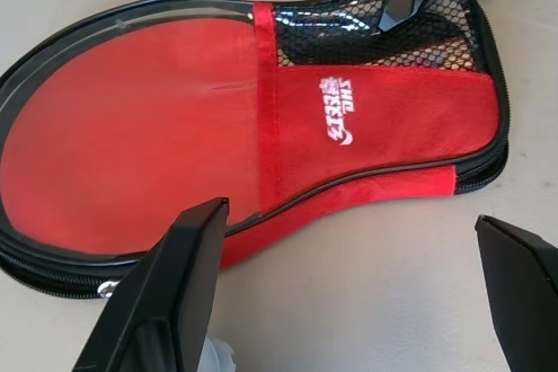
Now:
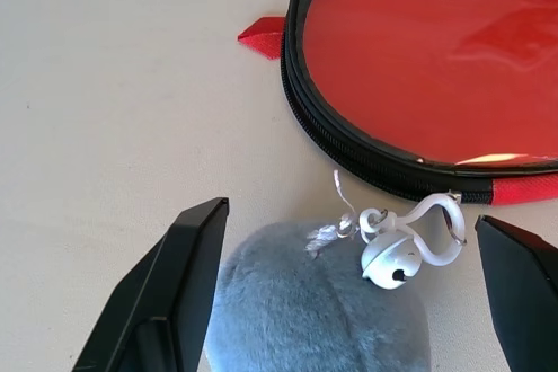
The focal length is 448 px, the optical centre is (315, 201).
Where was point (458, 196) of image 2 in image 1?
hidden
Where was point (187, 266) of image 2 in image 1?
on the gripper
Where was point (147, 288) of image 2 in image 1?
on the gripper
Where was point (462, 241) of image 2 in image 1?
hidden
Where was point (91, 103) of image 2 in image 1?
out of view
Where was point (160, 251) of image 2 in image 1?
on the gripper
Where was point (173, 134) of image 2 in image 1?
out of view
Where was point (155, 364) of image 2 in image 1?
on the gripper
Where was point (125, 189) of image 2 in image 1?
out of view
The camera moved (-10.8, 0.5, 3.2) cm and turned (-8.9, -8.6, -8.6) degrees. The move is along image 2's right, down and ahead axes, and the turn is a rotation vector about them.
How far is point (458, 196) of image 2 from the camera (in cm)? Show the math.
Match in image 1: hidden, so can't triangulate
Depth by eye ≈ 18.6 cm
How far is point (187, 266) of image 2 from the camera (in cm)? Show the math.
Match in image 1: it moves with the camera, so can't triangulate
Depth by eye ≈ 9.1 cm
